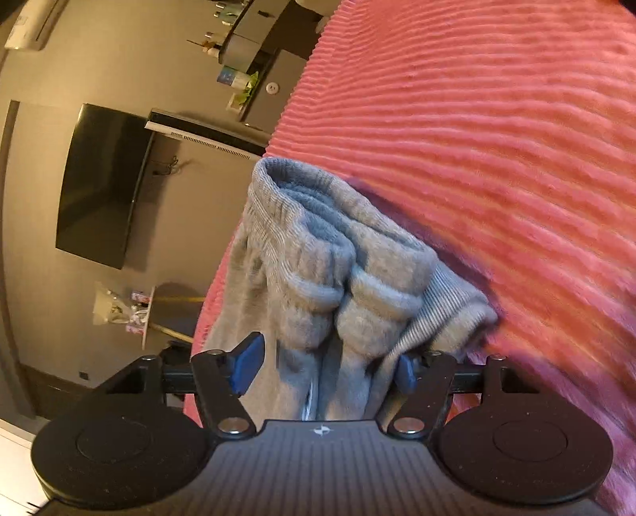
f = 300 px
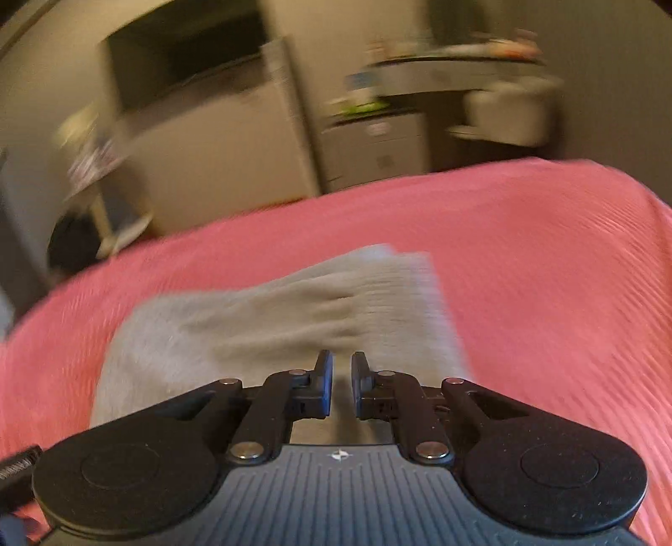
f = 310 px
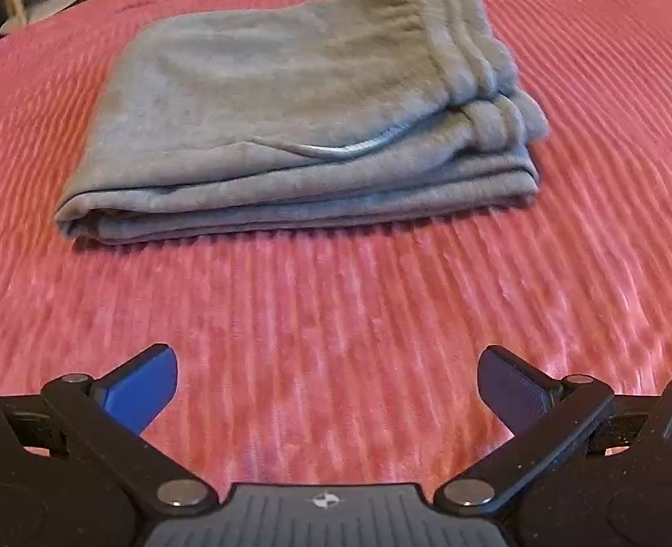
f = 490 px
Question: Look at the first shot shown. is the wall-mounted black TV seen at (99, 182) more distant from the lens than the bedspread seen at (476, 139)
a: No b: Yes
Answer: b

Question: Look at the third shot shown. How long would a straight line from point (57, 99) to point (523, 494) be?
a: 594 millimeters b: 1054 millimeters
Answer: a

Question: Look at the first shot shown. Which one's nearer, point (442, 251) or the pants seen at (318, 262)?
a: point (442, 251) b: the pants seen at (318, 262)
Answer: b

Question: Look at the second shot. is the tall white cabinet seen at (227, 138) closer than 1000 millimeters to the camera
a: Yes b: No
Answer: b

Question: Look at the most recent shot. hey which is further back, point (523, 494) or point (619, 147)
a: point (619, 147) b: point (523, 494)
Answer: a

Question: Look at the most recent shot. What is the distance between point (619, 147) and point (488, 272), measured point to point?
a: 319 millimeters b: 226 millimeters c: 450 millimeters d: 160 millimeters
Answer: d

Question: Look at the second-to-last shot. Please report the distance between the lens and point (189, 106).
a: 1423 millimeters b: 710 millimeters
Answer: a

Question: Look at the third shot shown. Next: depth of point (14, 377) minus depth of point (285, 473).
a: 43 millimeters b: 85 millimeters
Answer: a

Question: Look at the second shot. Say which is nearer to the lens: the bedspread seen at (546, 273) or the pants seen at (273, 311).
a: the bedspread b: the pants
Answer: b

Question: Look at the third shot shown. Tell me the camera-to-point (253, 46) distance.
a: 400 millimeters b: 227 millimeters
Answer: a

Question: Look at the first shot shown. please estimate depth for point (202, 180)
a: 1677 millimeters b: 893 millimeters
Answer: a

